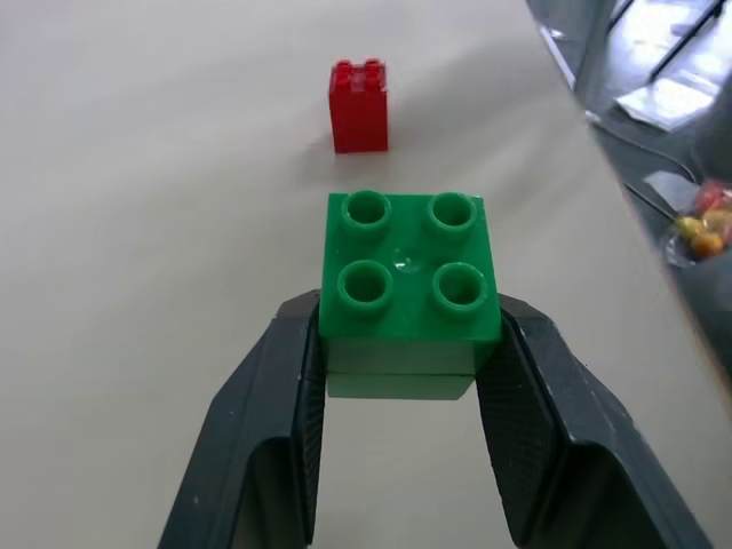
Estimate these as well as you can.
The 3D distance between the green cube located at (411,279) and pixel (478,272) comes to 1.2 centimeters.
The depth at the green cube located at (411,279) is 8.5 centimeters.
The depth of pixel (373,198) is 9.1 centimeters.
The camera is separated from pixel (345,357) by 8.8 centimeters.
Of the two, pixel (472,278) and pixel (693,380), the one nearest the camera is pixel (472,278).
Depth comparison of pixel (585,134) and pixel (478,272): the farther is pixel (585,134).
The camera's distance to pixel (564,154) comes out to 26.7 centimeters.
The distance from pixel (373,198) to pixel (472,278) is 2.5 centimeters.
